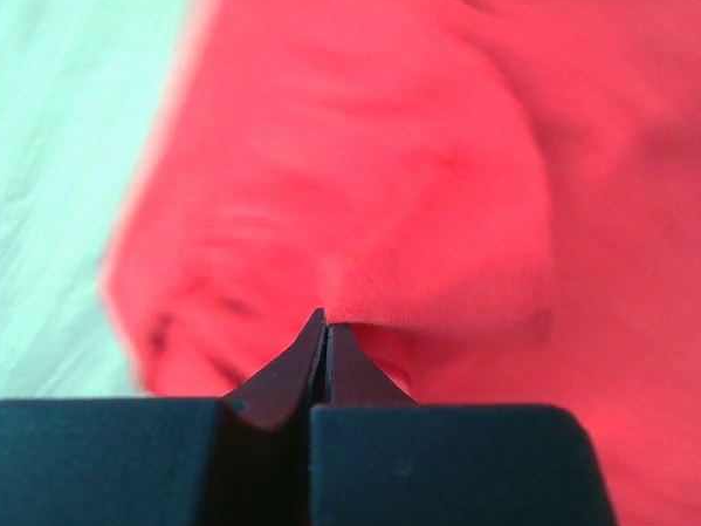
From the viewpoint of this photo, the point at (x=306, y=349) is 0.108 m away.
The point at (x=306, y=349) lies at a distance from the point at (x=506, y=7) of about 0.163 m.
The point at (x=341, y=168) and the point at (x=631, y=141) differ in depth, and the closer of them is the point at (x=631, y=141).
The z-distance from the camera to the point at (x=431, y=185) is 0.198 m.
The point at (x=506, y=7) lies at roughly 0.184 m from the camera.
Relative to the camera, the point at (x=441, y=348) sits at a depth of 0.193 m.
